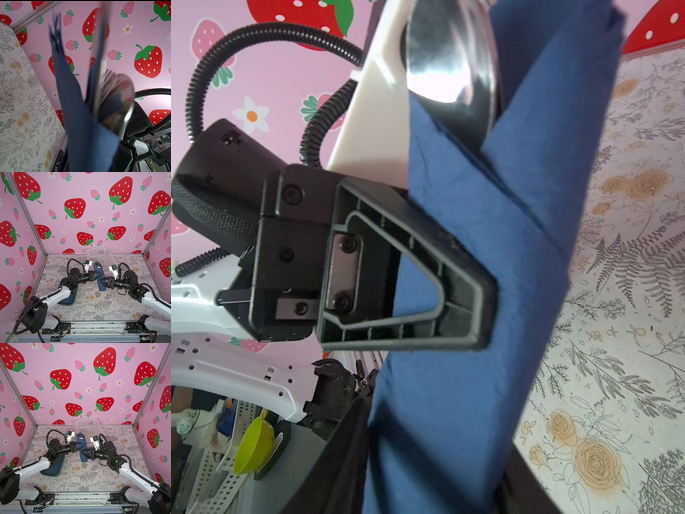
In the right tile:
Tell me the horizontal and vertical moves to align the end effector with the shiny silver metal spoon at (450, 58). (Unit: centimetres) Round it. Leave out the unit. Use signs: + is right and up.
=> +1, +9
How far ahead of the fingertips is the shiny silver metal spoon at (450, 58), measured along the gripper's pointing direction? (Unit: centimetres) Round it. Leave out the unit.
=> 2
